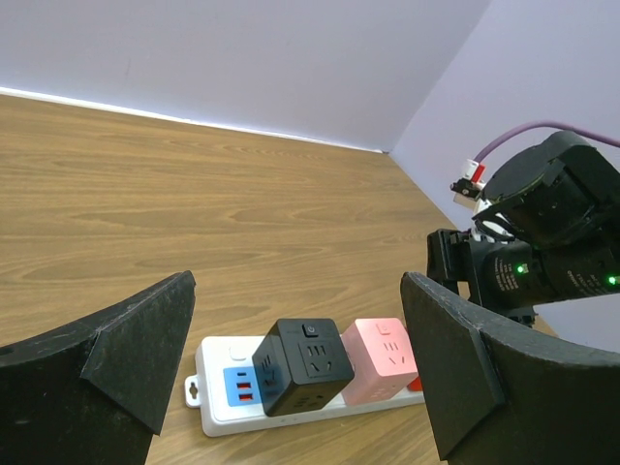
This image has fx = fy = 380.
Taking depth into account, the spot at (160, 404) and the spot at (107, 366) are 37 millimetres apart.
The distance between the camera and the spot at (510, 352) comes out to 71 millimetres.
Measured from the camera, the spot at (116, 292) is 365 millimetres away.
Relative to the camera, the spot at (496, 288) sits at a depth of 328 millimetres.
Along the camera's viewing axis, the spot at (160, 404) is 117 millimetres out.
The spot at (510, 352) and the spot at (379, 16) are 778 millimetres apart.
